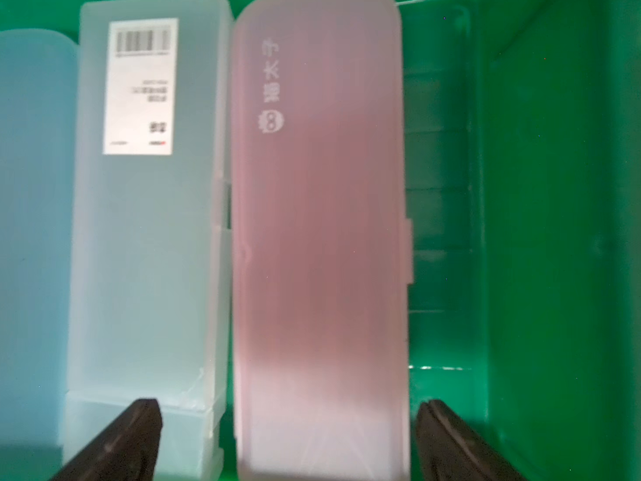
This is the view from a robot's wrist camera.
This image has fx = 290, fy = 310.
How much higher or lower than the tool line is the pencil case at column 320, row 261, as seen by the wrist camera in centimeters?
up: 2.7 cm
How far ahead of the fingertips is the pencil case at column 320, row 261, measured along the gripper's pointing direction in centimeters?
5.0 cm
